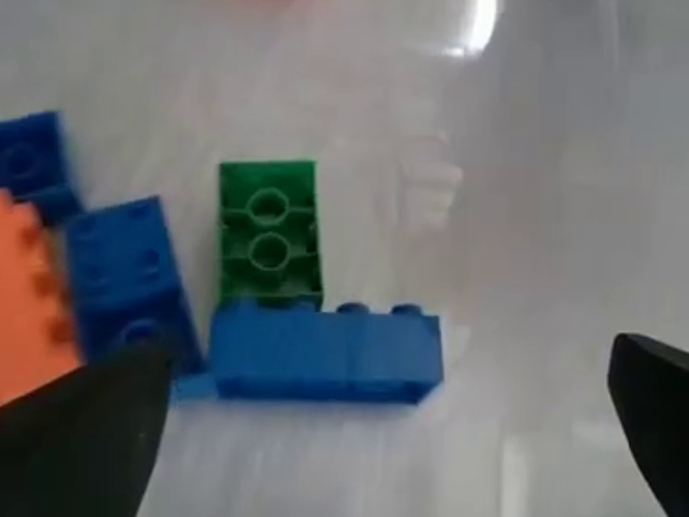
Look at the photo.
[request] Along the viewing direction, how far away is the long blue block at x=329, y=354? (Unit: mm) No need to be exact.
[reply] 168
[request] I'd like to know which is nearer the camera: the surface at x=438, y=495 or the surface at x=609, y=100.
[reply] surface at x=438, y=495
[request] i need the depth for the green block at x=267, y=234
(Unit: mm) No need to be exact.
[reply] 192
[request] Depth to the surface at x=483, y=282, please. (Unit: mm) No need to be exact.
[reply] 214
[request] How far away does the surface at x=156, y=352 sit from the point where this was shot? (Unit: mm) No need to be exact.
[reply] 99
